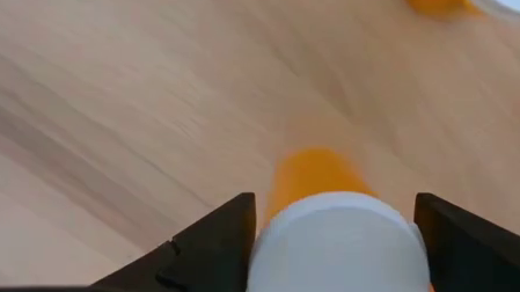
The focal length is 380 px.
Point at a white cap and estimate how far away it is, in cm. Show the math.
Pixel: (338, 279)
Edge pixels: (250, 270), (427, 270)
Apparent span = 427 - 250 = 177 px
Real span ~ 4.1 cm
Distance from the camera = focal length * real span / apparent span = 380 * 4.1 / 177 = 8.8 cm
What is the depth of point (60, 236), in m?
0.229
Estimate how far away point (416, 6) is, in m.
0.154
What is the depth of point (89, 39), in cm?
15.9
